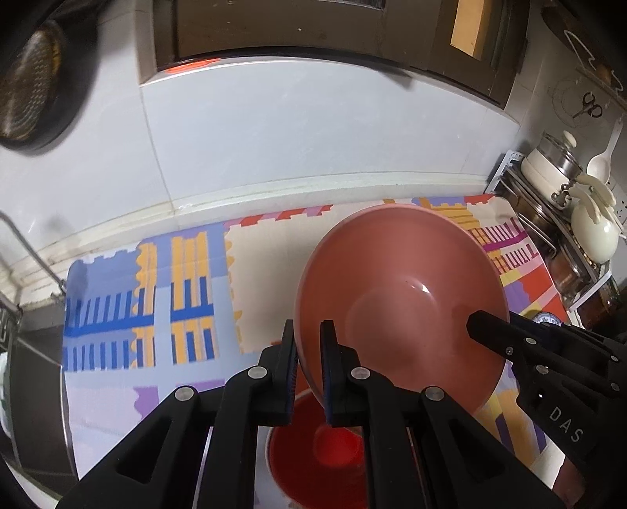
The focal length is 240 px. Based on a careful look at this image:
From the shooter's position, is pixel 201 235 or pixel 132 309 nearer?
pixel 132 309

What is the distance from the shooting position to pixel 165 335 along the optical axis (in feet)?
0.816

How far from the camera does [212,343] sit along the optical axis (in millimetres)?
253

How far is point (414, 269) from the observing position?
154 millimetres

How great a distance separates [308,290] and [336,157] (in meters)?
0.293

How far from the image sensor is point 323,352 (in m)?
0.090

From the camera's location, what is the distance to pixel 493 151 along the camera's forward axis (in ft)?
1.343

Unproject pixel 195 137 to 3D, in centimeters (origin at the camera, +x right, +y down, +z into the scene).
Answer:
(-14.6, -16.2, 24.7)

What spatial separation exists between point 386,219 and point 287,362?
100mm

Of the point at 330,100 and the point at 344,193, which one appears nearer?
the point at 330,100

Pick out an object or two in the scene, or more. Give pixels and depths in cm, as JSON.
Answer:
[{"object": "red bowl", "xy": [326, 462], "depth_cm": 18.1}, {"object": "wide pink bowl", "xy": [404, 306], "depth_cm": 15.1}]

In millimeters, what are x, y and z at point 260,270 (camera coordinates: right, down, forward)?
(-68, 6, 318)

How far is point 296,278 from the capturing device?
0.317 meters

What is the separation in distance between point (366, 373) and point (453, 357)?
9.9cm

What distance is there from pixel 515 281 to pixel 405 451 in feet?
1.618

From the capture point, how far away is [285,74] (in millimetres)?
217

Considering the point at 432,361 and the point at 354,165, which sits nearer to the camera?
the point at 432,361

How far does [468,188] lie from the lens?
18.63 inches
